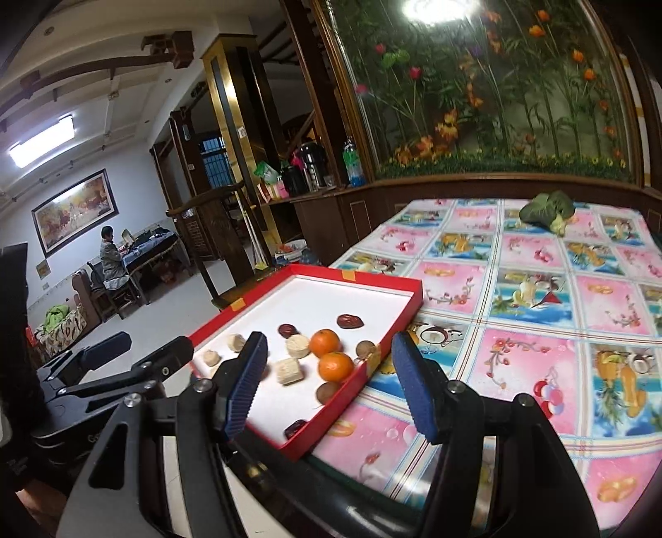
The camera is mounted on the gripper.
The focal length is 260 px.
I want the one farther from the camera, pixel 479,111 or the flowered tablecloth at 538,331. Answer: pixel 479,111
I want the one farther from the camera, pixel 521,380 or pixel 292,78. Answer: pixel 292,78
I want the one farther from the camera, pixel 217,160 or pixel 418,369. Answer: pixel 217,160
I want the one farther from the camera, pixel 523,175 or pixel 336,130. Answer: pixel 336,130
